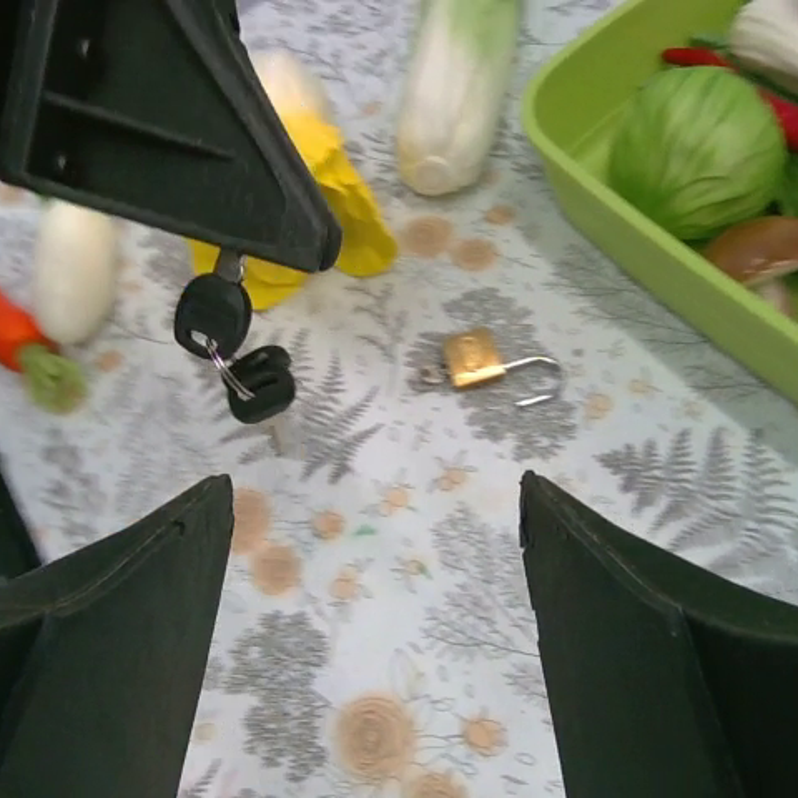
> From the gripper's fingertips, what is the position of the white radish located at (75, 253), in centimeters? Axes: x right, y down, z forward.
(-22.0, -13.0, 32.2)
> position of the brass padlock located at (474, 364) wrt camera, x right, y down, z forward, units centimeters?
(5.7, -2.5, 40.2)
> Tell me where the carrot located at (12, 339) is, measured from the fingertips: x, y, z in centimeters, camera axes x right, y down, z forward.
(-26.0, -6.6, 31.0)
